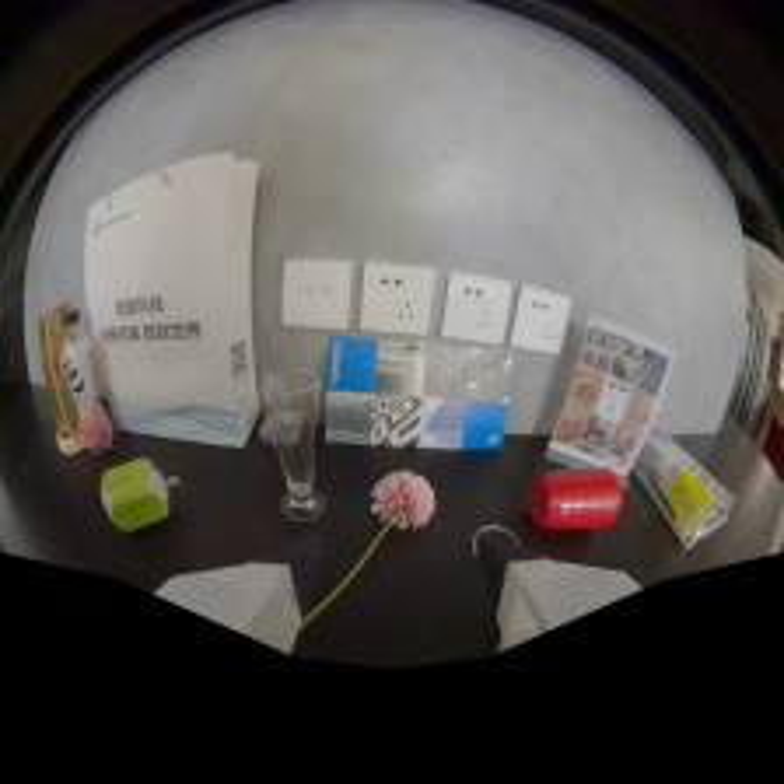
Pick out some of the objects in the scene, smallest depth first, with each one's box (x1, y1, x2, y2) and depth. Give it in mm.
1. clear glass vase: [262, 368, 326, 522]; 218 mm
2. white paper bag: [84, 154, 259, 444]; 231 mm
3. red cylinder: [528, 469, 623, 528]; 251 mm
4. pink flower: [371, 469, 438, 528]; 282 mm
5. white wall socket: [284, 259, 354, 329]; 360 mm
6. white wall socket: [360, 262, 434, 336]; 368 mm
7. white wall socket: [441, 273, 511, 343]; 373 mm
8. white wall socket: [511, 287, 570, 354]; 385 mm
9. blue and white box: [326, 336, 514, 452]; 393 mm

